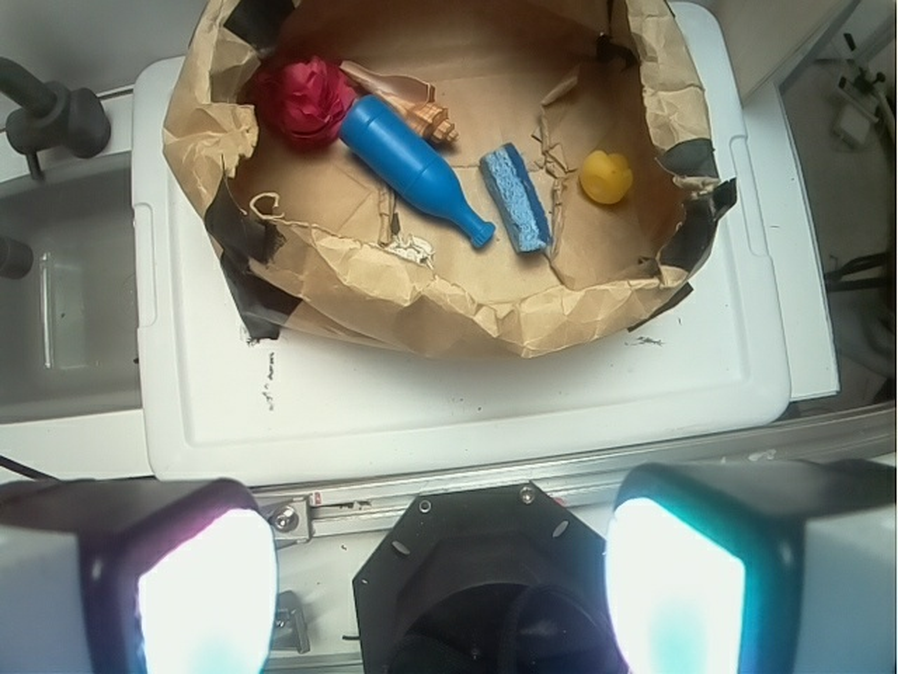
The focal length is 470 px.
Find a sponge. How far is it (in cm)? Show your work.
Location: (515, 200)
Endpoints: (495, 151), (537, 250)
Size in pixels = sqrt((537 - 495)^2 + (250 - 151)^2) = 108 px
Actual size ≈ 6.7 cm
Distance = focal length * actual size / size in pixels = 470 * 6.7 / 108 = 29.2 cm
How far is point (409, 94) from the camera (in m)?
0.280
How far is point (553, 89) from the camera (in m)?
0.288
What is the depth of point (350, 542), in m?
0.282
